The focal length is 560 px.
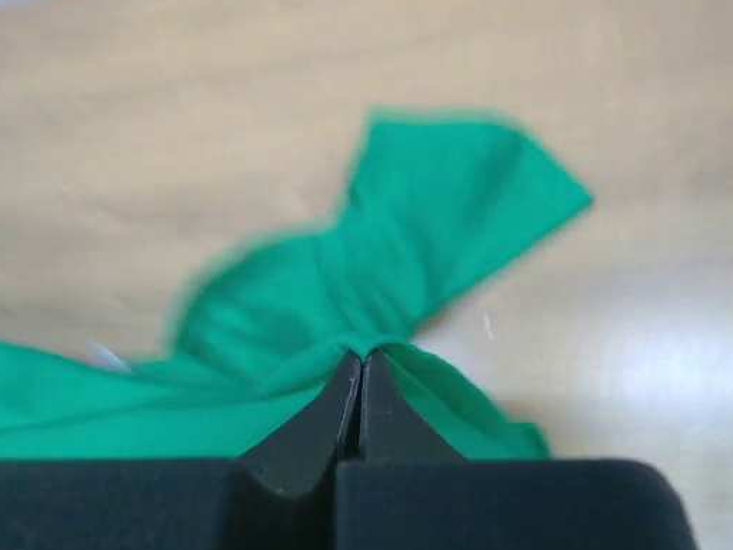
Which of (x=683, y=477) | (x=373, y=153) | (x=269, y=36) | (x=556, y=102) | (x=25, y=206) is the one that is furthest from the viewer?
(x=25, y=206)

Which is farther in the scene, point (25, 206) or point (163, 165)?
point (25, 206)

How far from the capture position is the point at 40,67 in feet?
1.756

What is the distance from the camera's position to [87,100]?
0.504 metres

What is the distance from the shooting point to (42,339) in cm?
45.3

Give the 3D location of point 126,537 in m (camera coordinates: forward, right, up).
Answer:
(0.031, -0.013, -0.015)

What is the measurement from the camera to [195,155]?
45.1 cm

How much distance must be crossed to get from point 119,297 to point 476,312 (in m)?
0.276

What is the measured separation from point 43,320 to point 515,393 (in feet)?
1.226

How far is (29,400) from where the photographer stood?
1.287 feet

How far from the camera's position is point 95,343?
0.436 m

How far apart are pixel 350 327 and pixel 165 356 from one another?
14.6 cm

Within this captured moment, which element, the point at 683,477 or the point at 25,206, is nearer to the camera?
the point at 683,477

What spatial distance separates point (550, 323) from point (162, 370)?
26.9 cm

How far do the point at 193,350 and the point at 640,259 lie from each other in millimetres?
301

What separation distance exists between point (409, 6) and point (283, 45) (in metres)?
0.104

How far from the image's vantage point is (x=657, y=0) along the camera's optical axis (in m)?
0.362

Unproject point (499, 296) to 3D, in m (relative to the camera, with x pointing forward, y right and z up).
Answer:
(0.347, 0.083, -0.013)

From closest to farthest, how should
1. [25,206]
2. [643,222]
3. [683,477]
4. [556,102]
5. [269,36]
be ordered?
[683,477] < [643,222] < [556,102] < [269,36] < [25,206]

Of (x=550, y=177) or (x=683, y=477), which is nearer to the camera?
(x=683, y=477)

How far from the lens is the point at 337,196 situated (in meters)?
0.401

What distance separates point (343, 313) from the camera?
0.368 metres

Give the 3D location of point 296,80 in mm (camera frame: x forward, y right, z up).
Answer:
(437, -54, 150)
